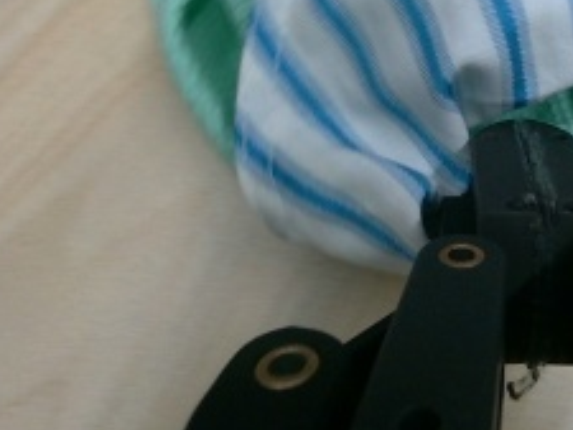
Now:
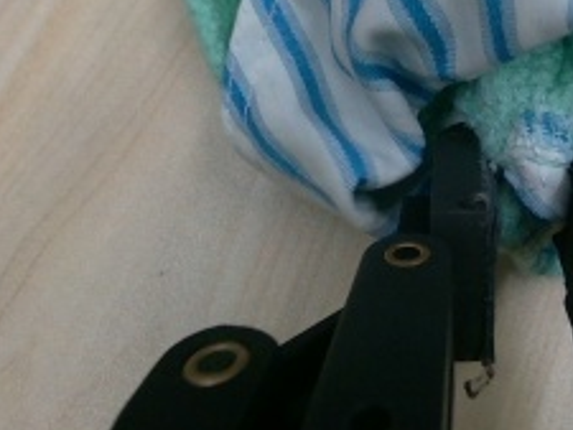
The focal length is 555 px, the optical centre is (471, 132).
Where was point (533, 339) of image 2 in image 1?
hidden
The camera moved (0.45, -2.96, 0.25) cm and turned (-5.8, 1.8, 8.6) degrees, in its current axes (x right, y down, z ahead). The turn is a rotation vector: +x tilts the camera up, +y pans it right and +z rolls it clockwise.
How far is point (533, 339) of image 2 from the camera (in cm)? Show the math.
In image 1: hidden, so can't triangulate
Estimated depth ~ 12.0 cm
